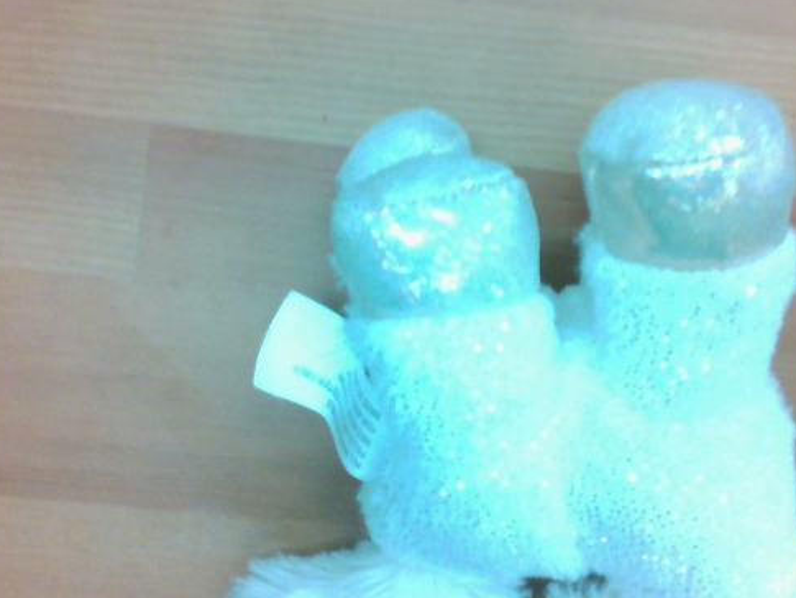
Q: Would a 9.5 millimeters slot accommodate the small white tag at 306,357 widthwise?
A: no
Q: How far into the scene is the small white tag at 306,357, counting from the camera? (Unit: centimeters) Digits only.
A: 22.2
